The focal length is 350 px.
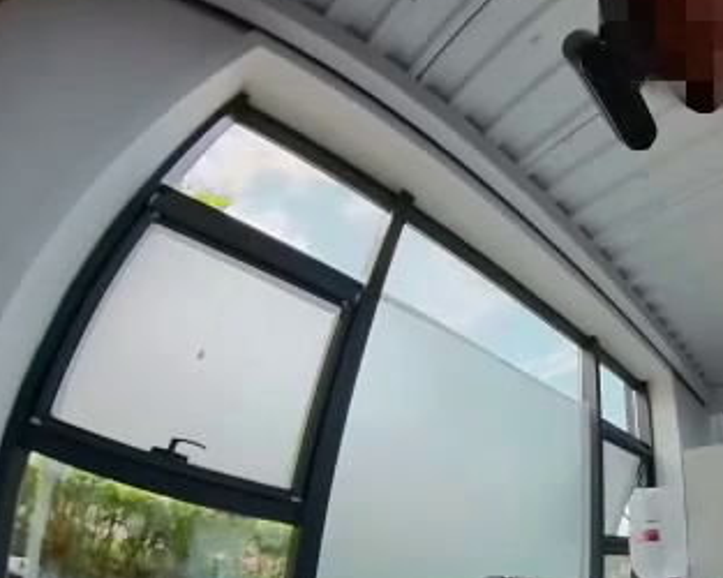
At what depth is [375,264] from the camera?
5.295ft

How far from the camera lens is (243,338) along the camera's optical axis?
128.0cm

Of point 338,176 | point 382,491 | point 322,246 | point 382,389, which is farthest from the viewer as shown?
point 338,176

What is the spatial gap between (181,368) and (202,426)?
0.638 ft

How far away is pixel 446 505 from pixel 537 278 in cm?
151.3

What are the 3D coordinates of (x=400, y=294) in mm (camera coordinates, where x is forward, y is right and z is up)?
(1711, 181, -24)

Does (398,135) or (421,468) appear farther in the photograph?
(398,135)

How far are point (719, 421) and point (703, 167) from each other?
403.9 centimetres

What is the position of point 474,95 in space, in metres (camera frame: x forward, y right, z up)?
(1.743, 0.492, 1.011)

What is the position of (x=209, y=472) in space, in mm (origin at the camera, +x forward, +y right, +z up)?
(990, -491, -502)

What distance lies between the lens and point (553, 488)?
1.497 m

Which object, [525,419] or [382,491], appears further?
[525,419]

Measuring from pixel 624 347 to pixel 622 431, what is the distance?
0.708 metres

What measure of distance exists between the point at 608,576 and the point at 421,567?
144.0 centimetres

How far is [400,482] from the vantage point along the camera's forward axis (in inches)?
48.42

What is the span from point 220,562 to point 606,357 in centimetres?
286.0

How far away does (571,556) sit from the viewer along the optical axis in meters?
1.296

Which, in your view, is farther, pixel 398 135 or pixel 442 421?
pixel 398 135

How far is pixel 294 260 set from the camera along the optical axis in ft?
4.841

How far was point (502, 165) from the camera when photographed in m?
1.809

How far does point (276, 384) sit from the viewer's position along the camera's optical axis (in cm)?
124.1

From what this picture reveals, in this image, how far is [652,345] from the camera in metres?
2.215

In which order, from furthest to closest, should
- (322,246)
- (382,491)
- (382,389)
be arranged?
(322,246), (382,389), (382,491)
